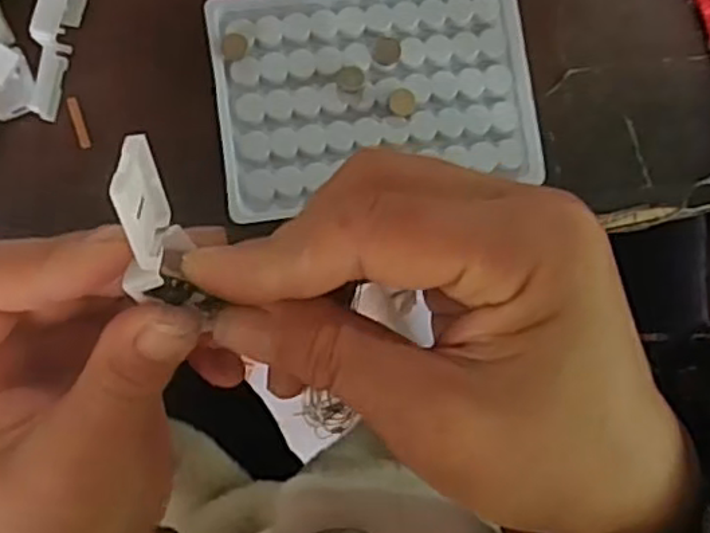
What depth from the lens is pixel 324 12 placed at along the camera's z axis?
0.325 meters

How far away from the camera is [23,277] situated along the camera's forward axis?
192mm

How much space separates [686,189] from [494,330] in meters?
0.209

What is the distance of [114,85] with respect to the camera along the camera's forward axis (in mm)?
325

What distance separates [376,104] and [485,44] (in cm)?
5.4

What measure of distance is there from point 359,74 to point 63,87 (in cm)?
12.3

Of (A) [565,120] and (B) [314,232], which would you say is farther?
(A) [565,120]

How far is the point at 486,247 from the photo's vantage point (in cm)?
17.4

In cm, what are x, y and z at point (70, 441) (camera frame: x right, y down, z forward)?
(-7.4, 4.5, 20.5)

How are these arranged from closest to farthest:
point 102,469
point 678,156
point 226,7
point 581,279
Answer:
point 581,279, point 102,469, point 226,7, point 678,156

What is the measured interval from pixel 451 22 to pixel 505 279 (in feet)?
0.621

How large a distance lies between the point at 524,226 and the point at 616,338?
1.48 inches

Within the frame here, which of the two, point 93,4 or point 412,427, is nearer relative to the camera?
point 412,427

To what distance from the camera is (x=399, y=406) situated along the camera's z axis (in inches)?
7.24

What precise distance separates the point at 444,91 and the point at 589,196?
77 mm

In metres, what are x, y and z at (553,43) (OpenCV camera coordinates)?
(0.086, -0.097, 0.344)

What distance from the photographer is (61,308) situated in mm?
224

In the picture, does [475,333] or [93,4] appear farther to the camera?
[93,4]

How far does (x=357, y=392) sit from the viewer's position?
187mm

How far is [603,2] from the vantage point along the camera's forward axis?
1.150ft

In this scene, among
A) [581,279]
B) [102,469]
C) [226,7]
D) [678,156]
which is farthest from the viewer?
[678,156]

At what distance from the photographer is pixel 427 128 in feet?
1.075

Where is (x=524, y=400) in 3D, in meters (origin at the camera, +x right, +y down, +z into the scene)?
(0.037, 0.029, 0.179)
